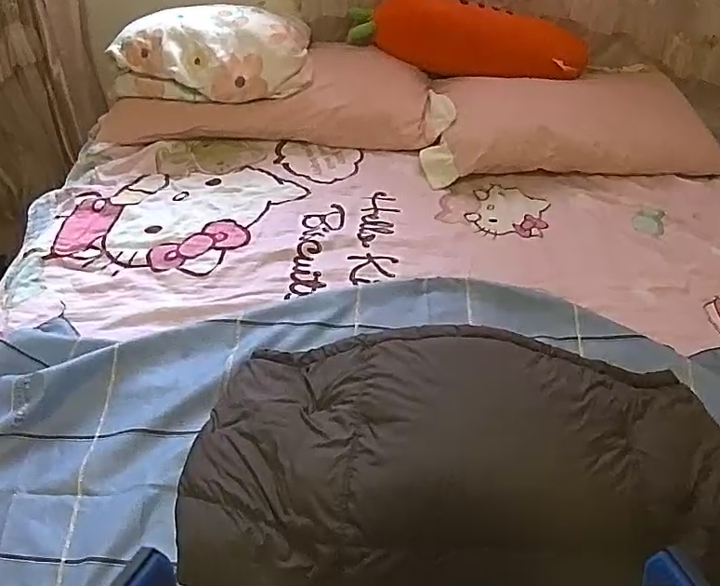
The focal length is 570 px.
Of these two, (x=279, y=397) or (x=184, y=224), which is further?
(x=184, y=224)

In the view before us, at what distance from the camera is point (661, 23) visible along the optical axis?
1.15 metres

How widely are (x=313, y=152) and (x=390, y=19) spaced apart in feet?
1.22

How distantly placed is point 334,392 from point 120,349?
310mm

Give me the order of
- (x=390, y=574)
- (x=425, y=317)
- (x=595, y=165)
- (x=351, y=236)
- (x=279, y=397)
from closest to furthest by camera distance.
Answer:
(x=390, y=574), (x=279, y=397), (x=425, y=317), (x=351, y=236), (x=595, y=165)

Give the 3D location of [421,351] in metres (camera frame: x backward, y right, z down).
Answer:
(-0.579, 0.062, 0.059)

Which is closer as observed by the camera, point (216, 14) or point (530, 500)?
point (530, 500)

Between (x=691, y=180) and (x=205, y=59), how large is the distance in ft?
3.27

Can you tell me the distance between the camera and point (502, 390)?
52.3cm

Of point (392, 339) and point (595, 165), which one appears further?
point (595, 165)

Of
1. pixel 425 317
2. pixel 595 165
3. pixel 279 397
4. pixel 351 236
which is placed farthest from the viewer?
pixel 595 165

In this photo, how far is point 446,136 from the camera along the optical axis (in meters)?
1.03

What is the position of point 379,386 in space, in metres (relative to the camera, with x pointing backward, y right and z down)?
(-0.554, 0.019, 0.091)

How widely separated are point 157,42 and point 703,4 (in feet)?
4.02

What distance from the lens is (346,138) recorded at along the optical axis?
42.14 inches

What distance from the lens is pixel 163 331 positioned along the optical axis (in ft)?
2.33

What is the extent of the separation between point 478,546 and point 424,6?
1.09m

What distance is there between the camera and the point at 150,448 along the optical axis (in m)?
0.61

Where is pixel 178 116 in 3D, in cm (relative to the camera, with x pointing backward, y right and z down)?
(-105.3, -35.6, -35.5)

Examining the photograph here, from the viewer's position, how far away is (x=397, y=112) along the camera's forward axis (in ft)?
3.54

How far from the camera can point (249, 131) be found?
1.07 m

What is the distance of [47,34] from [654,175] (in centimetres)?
146.2

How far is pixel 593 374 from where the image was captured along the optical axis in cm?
57.4
